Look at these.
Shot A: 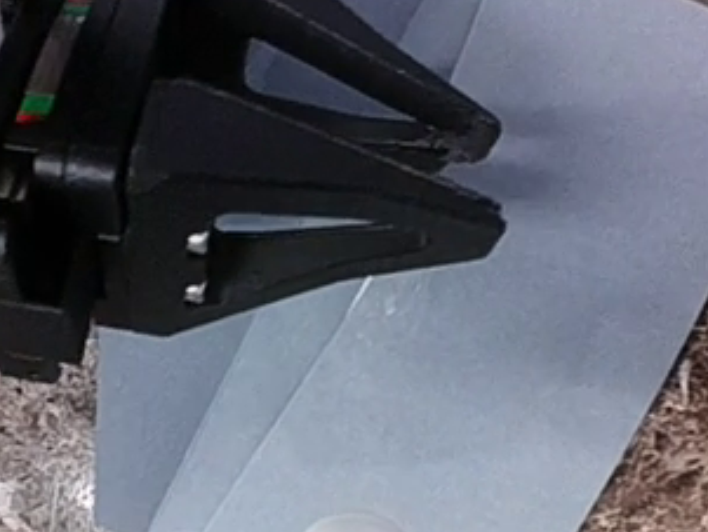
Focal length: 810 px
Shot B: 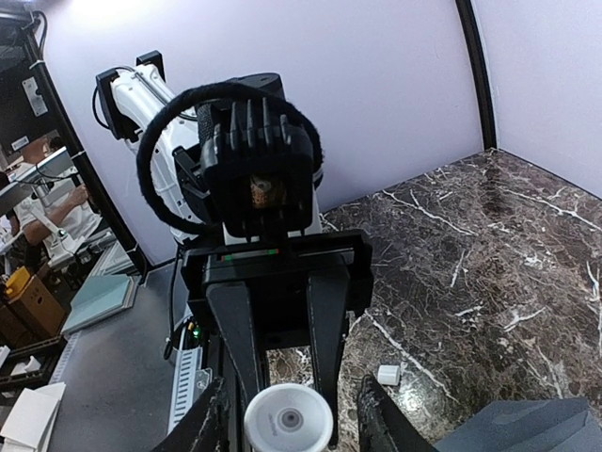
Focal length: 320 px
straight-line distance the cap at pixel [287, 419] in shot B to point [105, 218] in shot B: 79.3 centimetres.
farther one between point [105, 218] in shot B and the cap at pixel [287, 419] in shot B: Point [105, 218] in shot B.
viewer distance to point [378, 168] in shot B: 76.4 centimetres.
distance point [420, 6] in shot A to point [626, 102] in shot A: 6.8 centimetres.
